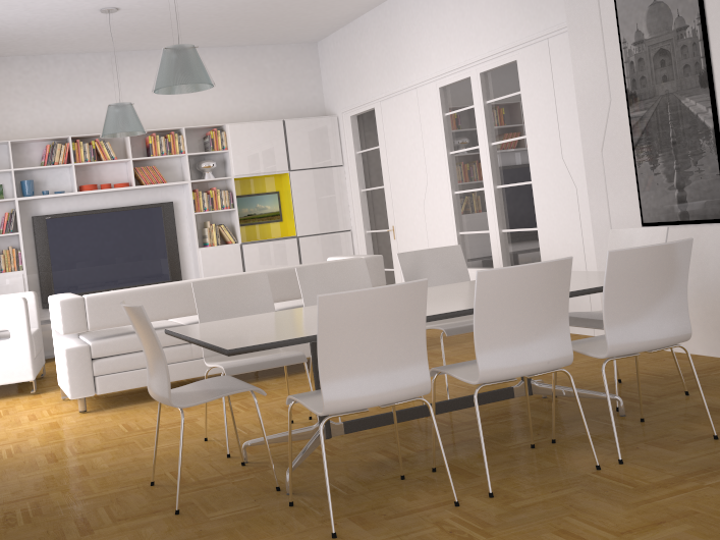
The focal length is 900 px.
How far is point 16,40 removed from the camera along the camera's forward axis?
369 inches

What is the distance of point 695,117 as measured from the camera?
596 centimetres

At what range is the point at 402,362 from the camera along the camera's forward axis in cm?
364

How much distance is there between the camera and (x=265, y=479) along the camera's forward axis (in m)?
4.39

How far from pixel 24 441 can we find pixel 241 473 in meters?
2.02

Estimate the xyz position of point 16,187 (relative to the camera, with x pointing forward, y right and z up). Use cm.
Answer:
(1009, -394, 93)

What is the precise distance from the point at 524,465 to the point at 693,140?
2870 millimetres

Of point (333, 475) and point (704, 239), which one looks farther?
point (704, 239)

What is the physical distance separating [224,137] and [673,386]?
6.83 m

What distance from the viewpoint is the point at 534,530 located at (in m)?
3.40

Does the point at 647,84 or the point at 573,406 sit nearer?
the point at 573,406

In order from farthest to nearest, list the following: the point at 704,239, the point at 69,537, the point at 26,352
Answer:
the point at 26,352 > the point at 704,239 > the point at 69,537

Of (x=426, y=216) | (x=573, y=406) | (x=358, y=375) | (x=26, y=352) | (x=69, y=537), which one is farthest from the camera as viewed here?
(x=426, y=216)

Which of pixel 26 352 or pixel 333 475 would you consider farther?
pixel 26 352

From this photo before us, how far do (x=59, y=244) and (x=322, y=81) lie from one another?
3992mm

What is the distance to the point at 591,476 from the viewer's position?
155 inches

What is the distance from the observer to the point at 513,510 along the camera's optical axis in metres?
3.62

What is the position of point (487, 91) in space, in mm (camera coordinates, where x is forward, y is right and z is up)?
(8428, 1184, 1667)

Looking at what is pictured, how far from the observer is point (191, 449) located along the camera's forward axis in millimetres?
5120

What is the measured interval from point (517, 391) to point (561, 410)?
1.06 ft

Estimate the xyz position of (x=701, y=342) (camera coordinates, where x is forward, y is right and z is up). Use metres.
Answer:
(6.24, 2.26, -0.48)

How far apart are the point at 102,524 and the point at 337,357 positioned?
4.47 ft

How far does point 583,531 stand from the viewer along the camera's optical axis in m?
3.34
